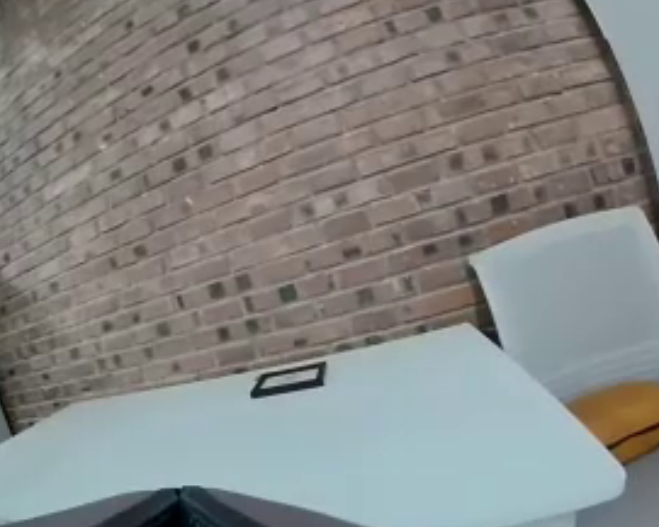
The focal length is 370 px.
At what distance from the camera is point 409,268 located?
90.2 centimetres

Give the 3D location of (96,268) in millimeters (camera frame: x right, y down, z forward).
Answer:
(-681, 0, 941)

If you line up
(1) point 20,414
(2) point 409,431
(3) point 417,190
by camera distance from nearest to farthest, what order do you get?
1. (2) point 409,431
2. (3) point 417,190
3. (1) point 20,414

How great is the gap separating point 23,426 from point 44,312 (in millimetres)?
544

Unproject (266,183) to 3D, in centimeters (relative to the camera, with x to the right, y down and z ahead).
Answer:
(-14.8, -19.9, 90.5)

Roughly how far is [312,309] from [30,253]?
37.41 inches

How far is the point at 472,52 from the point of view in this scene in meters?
0.87

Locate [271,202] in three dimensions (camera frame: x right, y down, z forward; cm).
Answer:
(-13.8, -15.1, 90.8)

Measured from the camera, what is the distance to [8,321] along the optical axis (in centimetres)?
97.6

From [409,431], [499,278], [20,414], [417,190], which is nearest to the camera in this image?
[409,431]

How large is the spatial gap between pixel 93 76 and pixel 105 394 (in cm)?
101.9

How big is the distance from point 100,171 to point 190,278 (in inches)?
16.90

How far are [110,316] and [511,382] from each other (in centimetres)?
100.0

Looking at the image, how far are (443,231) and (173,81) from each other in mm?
780

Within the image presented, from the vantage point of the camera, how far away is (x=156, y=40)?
89.0cm

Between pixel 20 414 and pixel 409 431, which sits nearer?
pixel 409 431

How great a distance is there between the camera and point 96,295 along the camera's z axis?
3.100 feet

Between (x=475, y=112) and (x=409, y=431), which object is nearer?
(x=409, y=431)

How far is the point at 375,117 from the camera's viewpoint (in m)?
0.89

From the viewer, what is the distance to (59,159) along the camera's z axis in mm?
924

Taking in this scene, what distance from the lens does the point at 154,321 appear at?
94.0 centimetres

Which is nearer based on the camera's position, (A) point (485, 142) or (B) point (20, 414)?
(A) point (485, 142)

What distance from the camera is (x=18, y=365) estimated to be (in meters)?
0.98
